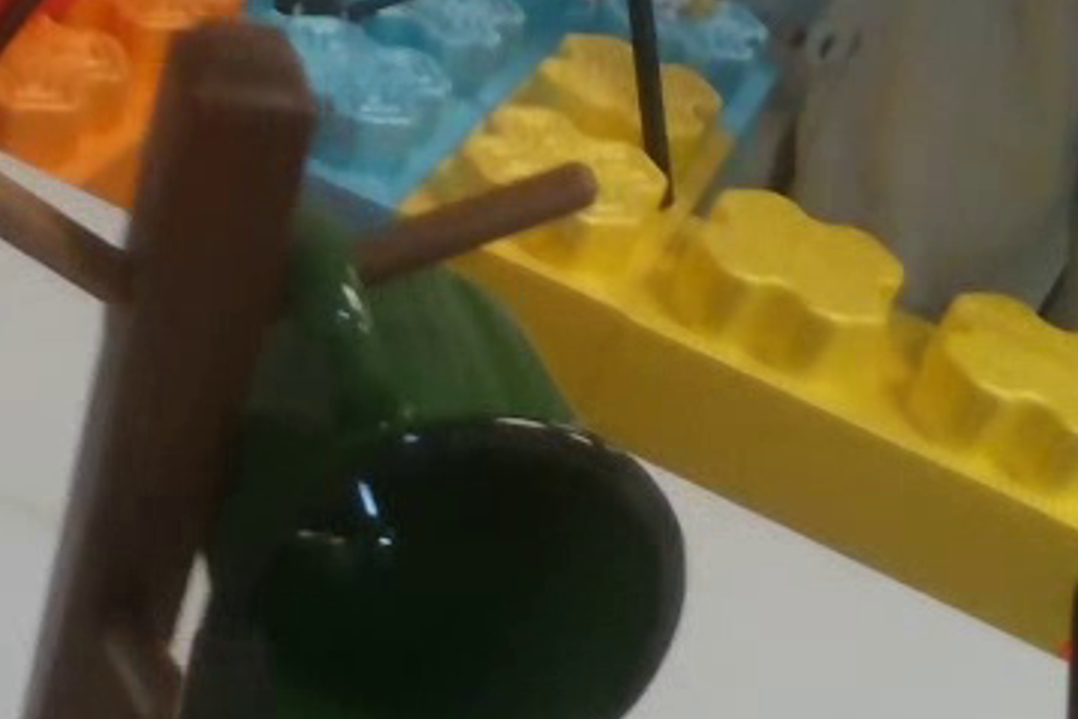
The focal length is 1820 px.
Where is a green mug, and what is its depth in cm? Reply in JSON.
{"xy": [456, 570], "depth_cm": 38.5}
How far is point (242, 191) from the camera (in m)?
0.296
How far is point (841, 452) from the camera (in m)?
1.027
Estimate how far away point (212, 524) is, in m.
0.337
